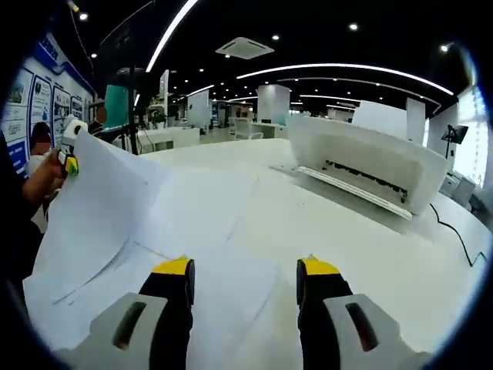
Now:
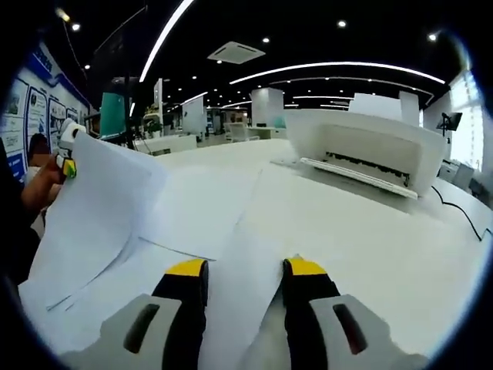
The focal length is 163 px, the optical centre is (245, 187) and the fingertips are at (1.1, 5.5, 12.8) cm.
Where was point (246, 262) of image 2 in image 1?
[236, 271]
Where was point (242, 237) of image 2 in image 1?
[235, 245]
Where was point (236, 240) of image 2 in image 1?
[229, 247]
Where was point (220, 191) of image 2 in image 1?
[217, 197]
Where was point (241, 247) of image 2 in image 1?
[232, 257]
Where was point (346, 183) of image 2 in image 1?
[342, 197]
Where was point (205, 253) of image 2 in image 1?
[197, 258]
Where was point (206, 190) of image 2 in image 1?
[204, 194]
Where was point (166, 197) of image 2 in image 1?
[164, 200]
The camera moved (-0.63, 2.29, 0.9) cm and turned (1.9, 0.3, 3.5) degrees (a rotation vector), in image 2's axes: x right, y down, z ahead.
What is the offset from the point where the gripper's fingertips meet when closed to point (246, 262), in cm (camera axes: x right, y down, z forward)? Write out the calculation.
Same point in image 1: (236, 271)
Lens distortion: too large to triangulate
Depth by eye ≈ 12.6 cm
Right of the camera ≈ 0.1 cm
Down from the camera ≈ 6.2 cm
From the fingertips = (right, down, depth) − fingertips = (0.1, 6.2, 12.6) − (1.1, 5.5, 12.8) = (-1.0, 0.7, -0.2) cm
Would closing now pinch that exact spot? yes
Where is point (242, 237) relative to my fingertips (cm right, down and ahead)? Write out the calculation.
Same point in image 1: (235, 245)
Lens distortion: too large to triangulate
Depth by eye ≈ 15.9 cm
Right of the camera = (x − centre x) × depth / focal length = (242 − 245) × 15.9 / 163 = -0.3 cm
Down from the camera = (y − centre y) × depth / focal length = (237 − 187) × 15.9 / 163 = 4.9 cm
From the fingertips = (right, down, depth) − fingertips = (-0.3, 4.9, 15.9) − (1.1, 5.5, 12.8) = (-1.4, -0.6, 3.1) cm
Would closing now pinch that exact spot? no
